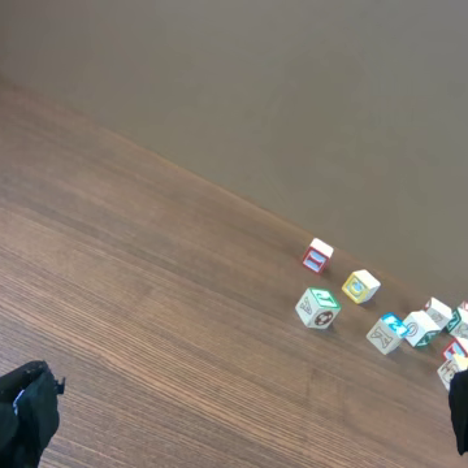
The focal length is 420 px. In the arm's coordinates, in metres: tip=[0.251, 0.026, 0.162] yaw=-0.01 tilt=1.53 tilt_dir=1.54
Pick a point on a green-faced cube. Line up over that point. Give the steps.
Green-faced cube: pixel (317, 307)
Where the gripper would land: below the picture
Offset right in the picture ≈ 0.136 m
Offset up in the picture ≈ 0.272 m
Picture right, in the arm's axes = (cos(yaw), sin(yaw)) = (cos(-0.01), sin(-0.01)) = (1.000, -0.010)
Picture up, in the arm's axes = (-sin(yaw), cos(yaw)) = (0.010, 1.000)
Move = offset right × picture right + offset up × picture up = 0.136 × (1.000, -0.010) + 0.272 × (0.010, 1.000) = (0.139, 0.271) m
Target = tip + move = (0.251, 0.026) + (0.139, 0.271) = (0.390, 0.297) m
Length of the move = √(0.139² + 0.271²) = 0.305 m
Lined up before the move (within 0.02 m)? 0.305 ≥ 0.02, so no
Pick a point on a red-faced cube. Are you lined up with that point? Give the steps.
Red-faced cube: pixel (320, 251)
Where the gripper would land: below the picture
Offset right in the picture ≈ 0.153 m
Offset up in the picture ≈ 0.390 m
Picture right, in the arm's axes = (cos(yaw), sin(yaw)) = (cos(-0.01), sin(-0.01)) = (1.000, -0.010)
Picture up, in the arm's axes = (-sin(yaw), cos(yaw)) = (0.010, 1.000)
Move = offset right × picture right + offset up × picture up = 0.153 × (1.000, -0.010) + 0.390 × (0.010, 1.000) = (0.157, 0.388) m
Target = tip + move = (0.251, 0.026) + (0.157, 0.388) = (0.408, 0.414) m
Length of the move = √(0.157² + 0.388²) = 0.419 m
Lined up (within 0.02 m)? 0.419 ≥ 0.02, so no
